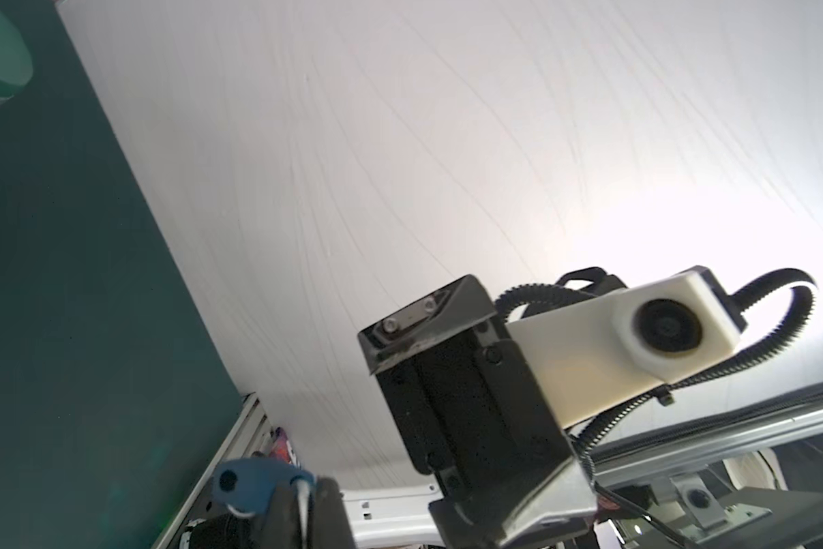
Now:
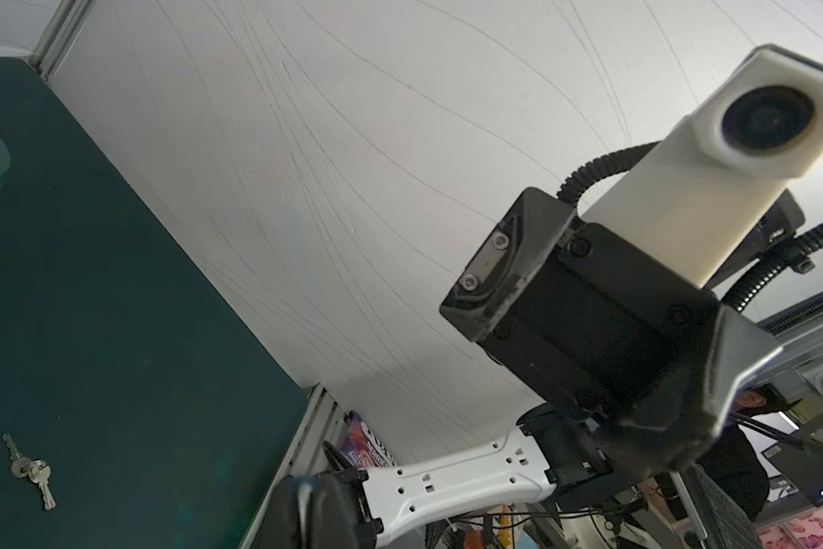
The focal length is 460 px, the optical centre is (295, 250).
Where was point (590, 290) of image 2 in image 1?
moved
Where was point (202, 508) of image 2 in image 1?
[132, 490]
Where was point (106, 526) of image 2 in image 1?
[37, 487]
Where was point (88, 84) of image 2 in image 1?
[99, 25]
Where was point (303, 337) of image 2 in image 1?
[252, 343]
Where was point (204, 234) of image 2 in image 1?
[179, 213]
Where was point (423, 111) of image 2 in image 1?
[424, 164]
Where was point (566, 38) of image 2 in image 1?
[561, 143]
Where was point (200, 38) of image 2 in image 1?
[231, 23]
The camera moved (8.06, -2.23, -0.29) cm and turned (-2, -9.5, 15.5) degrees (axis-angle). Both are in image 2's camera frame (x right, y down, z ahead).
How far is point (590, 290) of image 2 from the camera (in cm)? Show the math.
Same point in image 1: it moved, so can't triangulate
Depth: about 18.9 cm
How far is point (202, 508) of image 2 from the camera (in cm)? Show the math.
Same point in image 1: (132, 490)
Lens distortion: small, but non-square pixels can throw off triangulation
Depth: about 51.2 cm
